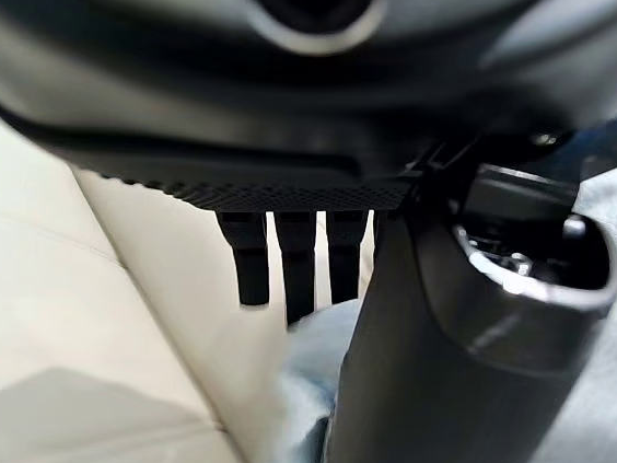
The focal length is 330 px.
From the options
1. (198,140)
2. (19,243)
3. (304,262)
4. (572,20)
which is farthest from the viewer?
(19,243)

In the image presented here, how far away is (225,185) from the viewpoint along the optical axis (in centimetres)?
7.9

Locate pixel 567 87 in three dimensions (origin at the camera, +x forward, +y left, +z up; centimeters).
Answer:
(4.9, -4.0, 2.2)

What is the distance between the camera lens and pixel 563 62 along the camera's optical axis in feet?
0.154

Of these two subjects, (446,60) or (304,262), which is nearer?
(446,60)

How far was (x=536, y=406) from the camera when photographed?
61 millimetres

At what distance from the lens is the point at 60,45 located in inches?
1.89

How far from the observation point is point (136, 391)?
27.0cm

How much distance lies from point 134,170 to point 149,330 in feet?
1.012

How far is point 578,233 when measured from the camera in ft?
0.206

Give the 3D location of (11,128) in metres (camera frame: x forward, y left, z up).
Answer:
(0.068, 0.057, 0.020)

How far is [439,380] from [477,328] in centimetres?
1.6

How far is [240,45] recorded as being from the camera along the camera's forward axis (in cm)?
5.0

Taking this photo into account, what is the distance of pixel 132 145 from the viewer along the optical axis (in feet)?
0.224

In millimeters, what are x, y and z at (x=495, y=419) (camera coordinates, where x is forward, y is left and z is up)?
(63, -38, -38)

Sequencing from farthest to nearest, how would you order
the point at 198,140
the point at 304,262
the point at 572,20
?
the point at 304,262, the point at 198,140, the point at 572,20

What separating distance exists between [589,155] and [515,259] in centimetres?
2.7

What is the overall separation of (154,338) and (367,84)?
1.129ft

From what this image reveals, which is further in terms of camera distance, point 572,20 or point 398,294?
point 398,294

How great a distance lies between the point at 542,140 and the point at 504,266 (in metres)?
0.024

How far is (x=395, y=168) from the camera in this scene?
0.216 ft

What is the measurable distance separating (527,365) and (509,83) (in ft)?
0.161

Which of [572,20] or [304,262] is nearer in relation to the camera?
[572,20]
